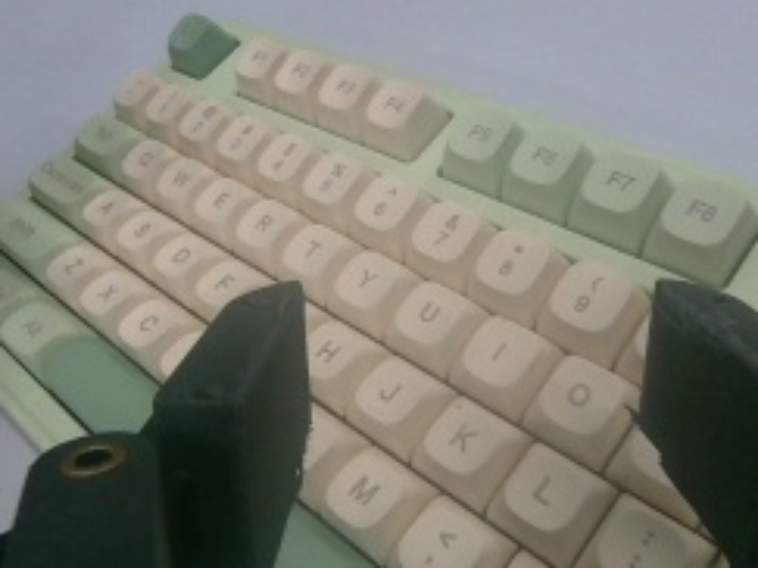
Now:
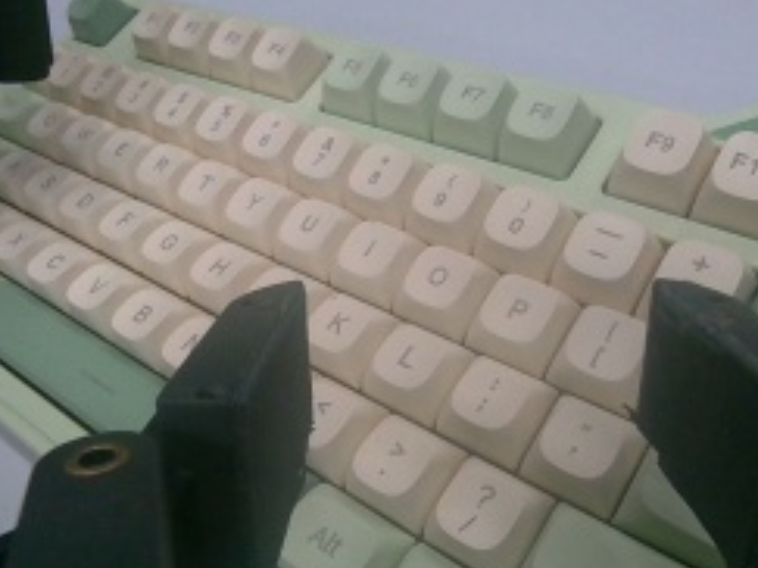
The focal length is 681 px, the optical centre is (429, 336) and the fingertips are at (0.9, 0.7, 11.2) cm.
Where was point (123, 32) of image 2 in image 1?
[224, 66]
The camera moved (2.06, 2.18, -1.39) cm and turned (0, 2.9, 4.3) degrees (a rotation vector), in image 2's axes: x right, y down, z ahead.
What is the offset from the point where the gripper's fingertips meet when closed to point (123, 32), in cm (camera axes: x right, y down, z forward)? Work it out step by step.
In image 1: (224, 66)
Lens distortion: small
With the camera's turn undone = (224, 66) rotated by (0, -2.9, -4.3) degrees = (166, 79)
Parallax in y = 79 − 32 = 47 px
Pixels from centre = 79 − 336 = -257 px
Depth = (focal length × move down − pixels from centre × move ahead) / parallax = (681 × 2.18 − (-257) × (-1.39)) / 47 = (1484.58 − 357.23) / 47 = 1127.35 / 47 = 24.0 cm
Right of the camera = (x − centre x) × depth / focal length = (123 − 429) × 24.0 / 681 = -10.8 cm
Down from the camera = (y − centre y) × depth / focal length = (32 − 336) × 24.0 / 681 = -10.7 cm
Offset = (right, down, depth) − fingertips = (-10.8, -10.7, 24.0) − (0.9, 0.7, 11.2) = (-11.7, -11.4, 12.8) cm
Between the fingers? no
